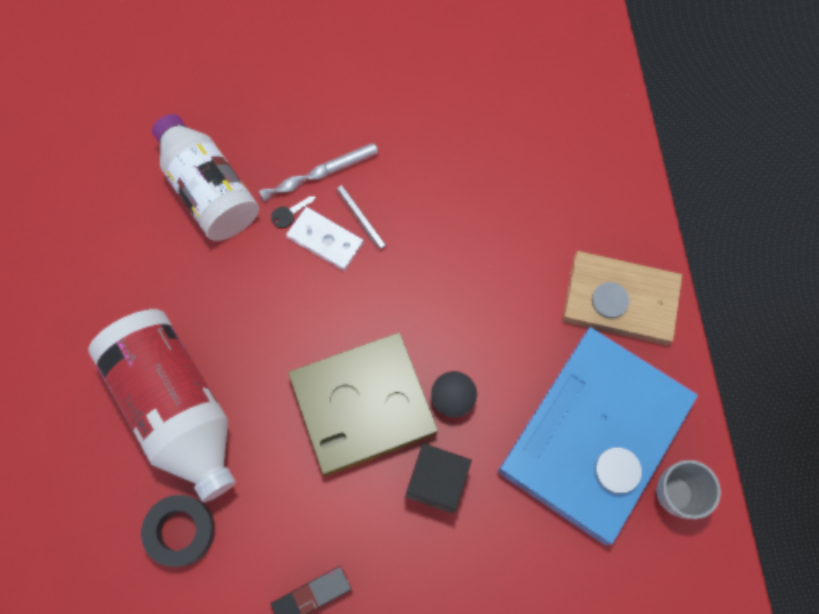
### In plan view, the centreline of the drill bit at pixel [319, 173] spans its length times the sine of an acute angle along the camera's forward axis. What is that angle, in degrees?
26°

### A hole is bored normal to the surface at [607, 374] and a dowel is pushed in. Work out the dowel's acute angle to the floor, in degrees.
90°

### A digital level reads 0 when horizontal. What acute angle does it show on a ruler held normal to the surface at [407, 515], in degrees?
90°

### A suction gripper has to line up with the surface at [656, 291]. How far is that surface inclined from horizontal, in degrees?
0°

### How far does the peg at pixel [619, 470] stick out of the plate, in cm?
1 cm

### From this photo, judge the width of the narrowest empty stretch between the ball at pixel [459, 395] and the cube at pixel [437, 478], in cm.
3 cm

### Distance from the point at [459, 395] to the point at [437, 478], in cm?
7 cm

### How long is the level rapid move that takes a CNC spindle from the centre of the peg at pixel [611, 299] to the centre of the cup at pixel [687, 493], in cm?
17 cm

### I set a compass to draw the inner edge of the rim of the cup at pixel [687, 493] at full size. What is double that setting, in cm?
4 cm

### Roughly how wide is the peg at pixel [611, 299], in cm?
3 cm

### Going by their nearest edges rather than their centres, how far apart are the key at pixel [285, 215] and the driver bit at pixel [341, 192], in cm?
2 cm

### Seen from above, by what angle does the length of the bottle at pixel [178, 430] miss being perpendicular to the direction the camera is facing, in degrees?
57°

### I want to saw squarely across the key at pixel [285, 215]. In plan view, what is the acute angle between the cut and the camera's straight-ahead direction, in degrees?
26°

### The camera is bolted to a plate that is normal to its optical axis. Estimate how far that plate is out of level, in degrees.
18°

